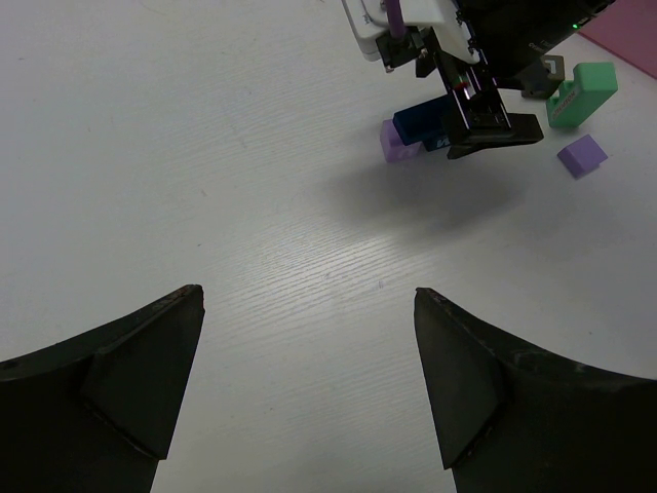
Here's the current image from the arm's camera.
fingertips to the lilac block @ (395, 151) - 26.5 cm
fingertip-to-lilac cube @ (582, 156) distance - 35.8 cm
the green block @ (582, 95) horizontal offset from tool tip - right: 23.6 cm
